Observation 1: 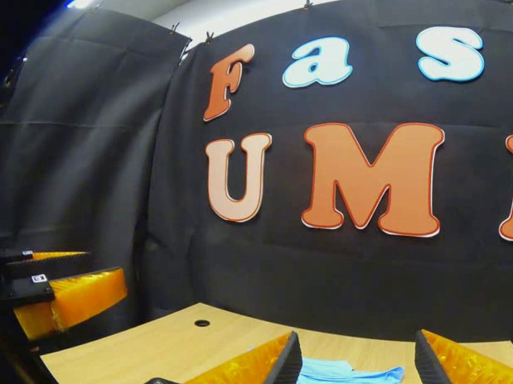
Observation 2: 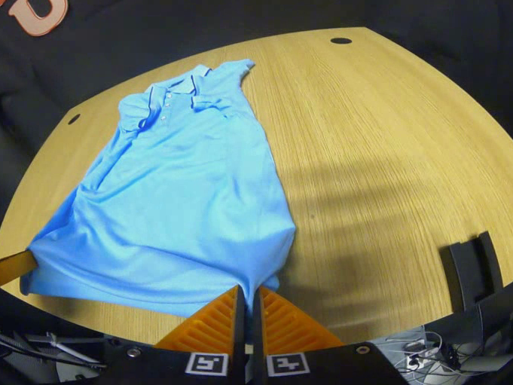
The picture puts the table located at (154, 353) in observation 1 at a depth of 443 millimetres.
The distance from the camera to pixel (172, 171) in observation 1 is 845 millimetres.
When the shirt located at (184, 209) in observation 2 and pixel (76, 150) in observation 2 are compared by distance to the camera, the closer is the shirt located at (184, 209) in observation 2.
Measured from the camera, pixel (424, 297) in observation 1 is 385 millimetres away.
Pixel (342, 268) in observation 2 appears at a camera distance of 184 millimetres.
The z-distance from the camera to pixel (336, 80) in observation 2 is 343 millimetres.
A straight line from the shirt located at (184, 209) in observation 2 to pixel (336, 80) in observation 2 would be 325 millimetres long.
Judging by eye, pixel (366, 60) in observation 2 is 367 millimetres from the camera.
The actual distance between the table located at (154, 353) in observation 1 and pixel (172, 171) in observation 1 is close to 595 millimetres.
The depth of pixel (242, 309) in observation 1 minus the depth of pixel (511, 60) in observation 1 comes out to 327 millimetres.
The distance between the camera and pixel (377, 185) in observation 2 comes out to 220 millimetres.
